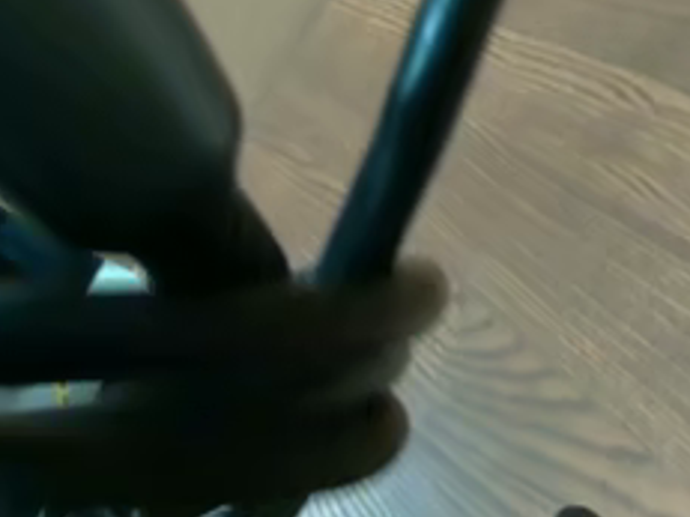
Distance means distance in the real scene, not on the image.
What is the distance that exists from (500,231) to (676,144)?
12.3 cm

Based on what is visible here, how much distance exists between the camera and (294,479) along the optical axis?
9.5 cm

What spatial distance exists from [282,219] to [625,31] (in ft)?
1.132

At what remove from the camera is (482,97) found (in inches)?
26.16

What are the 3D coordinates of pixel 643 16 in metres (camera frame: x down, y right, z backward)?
(-0.144, 0.177, -0.565)

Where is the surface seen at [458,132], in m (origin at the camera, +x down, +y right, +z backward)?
(-0.087, 0.079, -0.667)

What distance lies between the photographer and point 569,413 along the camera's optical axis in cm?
47.7

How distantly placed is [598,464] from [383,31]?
48.7 centimetres

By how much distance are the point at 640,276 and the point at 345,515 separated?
22.6cm

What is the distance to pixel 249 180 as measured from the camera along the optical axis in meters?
0.915

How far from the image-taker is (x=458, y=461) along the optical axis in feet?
1.721

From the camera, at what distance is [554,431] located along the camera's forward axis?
48.0 centimetres

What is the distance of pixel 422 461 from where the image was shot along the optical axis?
0.546 metres

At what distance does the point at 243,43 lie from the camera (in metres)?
0.974

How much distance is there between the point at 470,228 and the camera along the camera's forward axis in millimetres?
606

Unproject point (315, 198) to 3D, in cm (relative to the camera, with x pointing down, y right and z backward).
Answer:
(-4.9, -2.4, -79.0)
